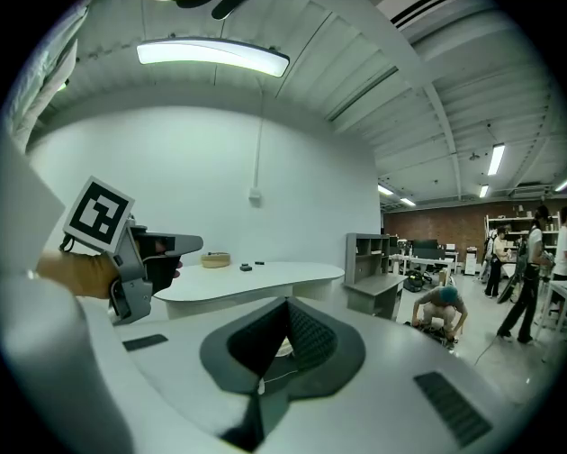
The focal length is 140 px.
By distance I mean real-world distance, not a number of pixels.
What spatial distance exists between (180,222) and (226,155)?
0.697m

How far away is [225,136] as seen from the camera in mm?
1086

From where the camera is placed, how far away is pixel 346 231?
1672 mm

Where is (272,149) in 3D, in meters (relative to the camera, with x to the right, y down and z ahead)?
(-0.117, -0.783, 1.274)

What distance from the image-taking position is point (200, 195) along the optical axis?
3.326ft

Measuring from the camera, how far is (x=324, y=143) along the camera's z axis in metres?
1.565

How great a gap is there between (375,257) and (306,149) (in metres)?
1.809

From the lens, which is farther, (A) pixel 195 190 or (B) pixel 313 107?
(B) pixel 313 107

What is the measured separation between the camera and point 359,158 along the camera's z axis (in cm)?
187.1

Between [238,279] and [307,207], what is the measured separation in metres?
1.013

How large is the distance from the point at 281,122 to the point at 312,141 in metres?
0.440

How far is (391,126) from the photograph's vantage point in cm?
146.8

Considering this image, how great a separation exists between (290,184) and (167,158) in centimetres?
116.4

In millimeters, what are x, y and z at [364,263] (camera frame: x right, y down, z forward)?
(1112, 505, 1677)

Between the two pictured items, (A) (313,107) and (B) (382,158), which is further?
(B) (382,158)

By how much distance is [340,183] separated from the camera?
5.419ft

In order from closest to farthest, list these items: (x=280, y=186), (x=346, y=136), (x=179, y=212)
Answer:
(x=179, y=212)
(x=280, y=186)
(x=346, y=136)

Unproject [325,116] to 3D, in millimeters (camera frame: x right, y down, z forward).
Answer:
(592, -1586, 1590)

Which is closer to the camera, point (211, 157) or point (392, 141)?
point (211, 157)

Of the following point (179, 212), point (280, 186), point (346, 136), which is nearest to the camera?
point (179, 212)

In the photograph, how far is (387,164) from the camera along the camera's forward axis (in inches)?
98.39

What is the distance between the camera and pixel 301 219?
55.03 inches

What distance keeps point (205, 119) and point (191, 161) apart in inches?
18.59
